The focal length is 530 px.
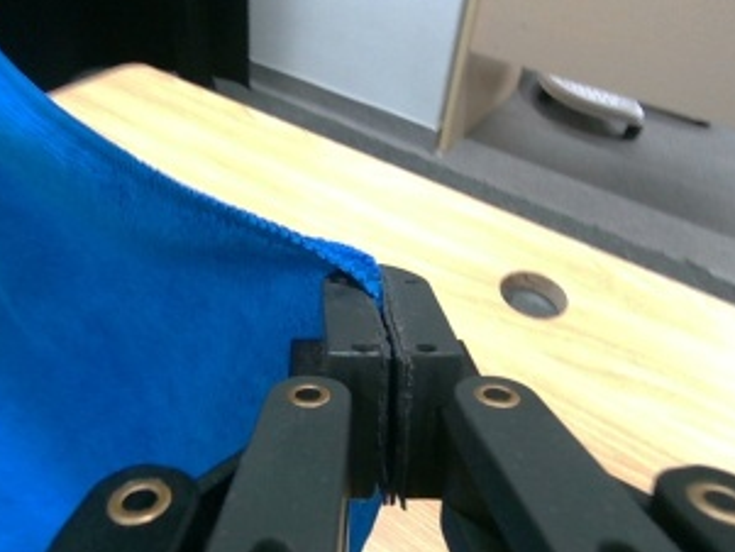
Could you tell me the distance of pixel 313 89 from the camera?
179.3 centimetres

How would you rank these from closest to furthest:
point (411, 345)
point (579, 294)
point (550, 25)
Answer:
point (411, 345) < point (579, 294) < point (550, 25)

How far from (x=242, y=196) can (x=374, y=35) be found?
1.288 metres

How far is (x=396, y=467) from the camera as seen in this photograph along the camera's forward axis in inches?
3.27

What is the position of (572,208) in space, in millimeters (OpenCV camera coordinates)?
(561, -185, 1511)

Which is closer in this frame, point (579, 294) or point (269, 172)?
point (579, 294)

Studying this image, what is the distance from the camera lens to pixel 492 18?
1395mm

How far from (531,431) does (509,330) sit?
325 millimetres

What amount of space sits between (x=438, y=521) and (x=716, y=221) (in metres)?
1.579

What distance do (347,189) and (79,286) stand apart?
318 mm

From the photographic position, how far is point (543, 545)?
0.049 meters

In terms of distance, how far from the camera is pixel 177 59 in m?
1.663

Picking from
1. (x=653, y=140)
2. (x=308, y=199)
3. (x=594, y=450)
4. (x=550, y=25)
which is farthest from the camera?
(x=653, y=140)

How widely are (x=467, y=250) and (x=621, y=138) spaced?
1637 millimetres

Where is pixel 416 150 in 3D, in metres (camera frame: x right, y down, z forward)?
(0.148, -0.392, 1.670)

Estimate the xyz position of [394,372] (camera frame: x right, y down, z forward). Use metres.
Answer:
(0.004, 0.015, 0.082)

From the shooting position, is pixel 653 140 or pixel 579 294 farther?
pixel 653 140

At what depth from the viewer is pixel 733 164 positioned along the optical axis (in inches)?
69.02

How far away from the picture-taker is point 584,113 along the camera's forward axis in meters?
1.926

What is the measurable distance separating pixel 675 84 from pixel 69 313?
55.78 inches

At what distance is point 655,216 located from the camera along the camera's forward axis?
60.04 inches

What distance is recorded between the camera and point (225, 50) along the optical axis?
176.0cm

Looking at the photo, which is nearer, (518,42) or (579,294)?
(579,294)
